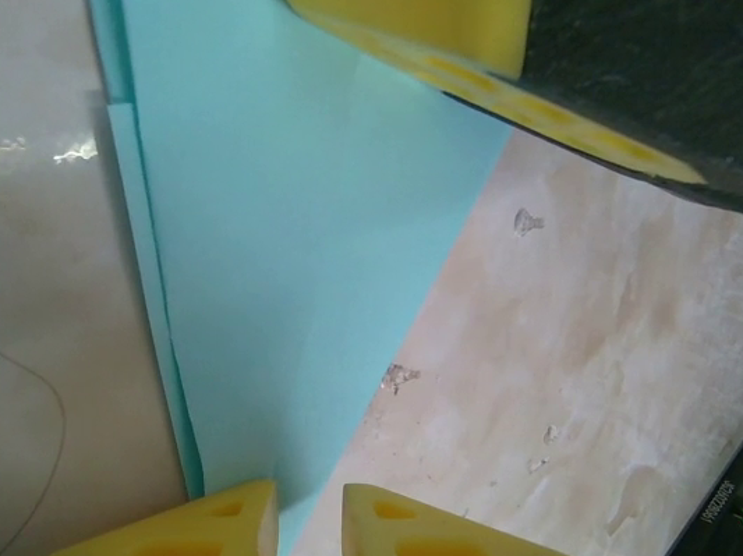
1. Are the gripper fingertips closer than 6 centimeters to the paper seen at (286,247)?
yes
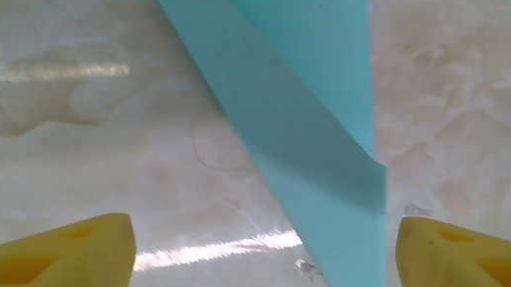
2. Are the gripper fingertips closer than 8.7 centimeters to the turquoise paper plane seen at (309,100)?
yes
